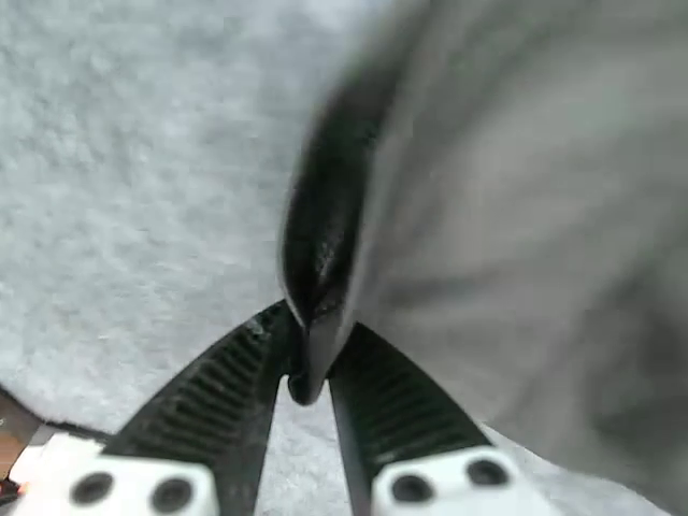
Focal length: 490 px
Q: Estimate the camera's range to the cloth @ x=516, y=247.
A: 11.4 cm
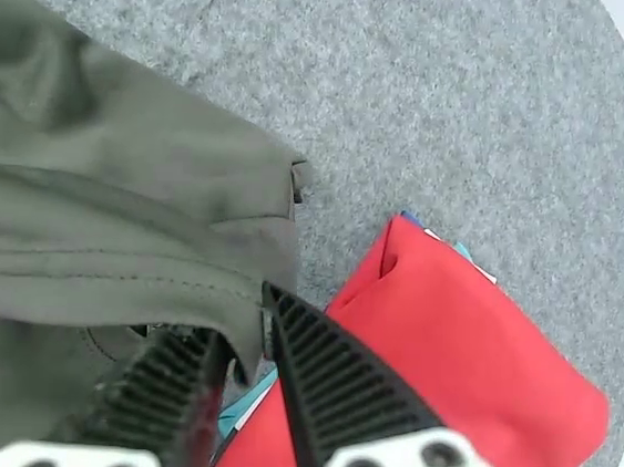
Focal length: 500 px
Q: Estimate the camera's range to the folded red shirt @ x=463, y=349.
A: 24.6 cm
